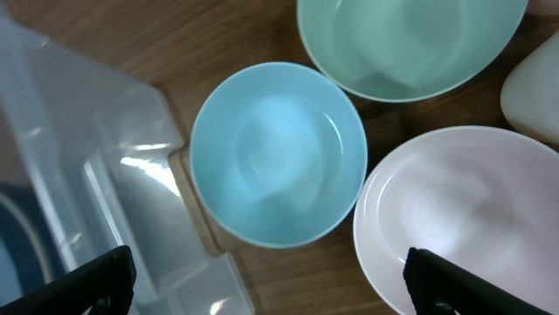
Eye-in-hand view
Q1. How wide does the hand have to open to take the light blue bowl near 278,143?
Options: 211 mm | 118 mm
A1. 118 mm

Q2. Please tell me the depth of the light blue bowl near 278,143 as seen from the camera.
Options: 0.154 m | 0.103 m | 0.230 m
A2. 0.230 m

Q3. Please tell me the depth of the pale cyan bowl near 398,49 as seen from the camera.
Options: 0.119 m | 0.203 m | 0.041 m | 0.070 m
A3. 0.203 m

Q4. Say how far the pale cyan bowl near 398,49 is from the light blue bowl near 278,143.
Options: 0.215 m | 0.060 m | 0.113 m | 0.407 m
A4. 0.113 m

